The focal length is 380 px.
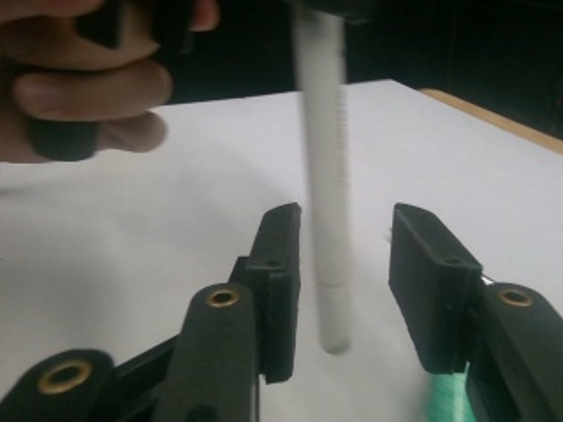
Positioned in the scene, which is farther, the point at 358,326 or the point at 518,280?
the point at 518,280

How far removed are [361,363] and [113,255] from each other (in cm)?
15.4

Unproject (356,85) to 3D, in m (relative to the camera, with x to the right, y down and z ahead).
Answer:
(0.108, -0.180, 0.540)

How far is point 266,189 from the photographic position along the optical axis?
304 mm

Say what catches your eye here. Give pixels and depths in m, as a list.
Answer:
- white marker [328, 218]: 0.119 m

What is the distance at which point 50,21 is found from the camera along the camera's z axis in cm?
13.2

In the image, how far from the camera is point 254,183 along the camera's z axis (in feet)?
1.015

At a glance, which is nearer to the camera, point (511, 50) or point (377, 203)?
point (377, 203)

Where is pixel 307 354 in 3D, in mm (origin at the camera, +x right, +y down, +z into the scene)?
(13, 69, 183)

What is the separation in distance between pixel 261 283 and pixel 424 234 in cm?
3.7

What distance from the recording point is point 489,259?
246 mm

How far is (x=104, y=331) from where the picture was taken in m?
0.190

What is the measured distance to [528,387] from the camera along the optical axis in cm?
4.7

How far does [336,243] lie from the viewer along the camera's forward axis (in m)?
0.120

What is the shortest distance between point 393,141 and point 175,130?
220 mm

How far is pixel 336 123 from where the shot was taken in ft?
0.361

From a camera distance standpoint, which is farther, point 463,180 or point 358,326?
point 463,180

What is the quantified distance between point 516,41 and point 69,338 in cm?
150.5
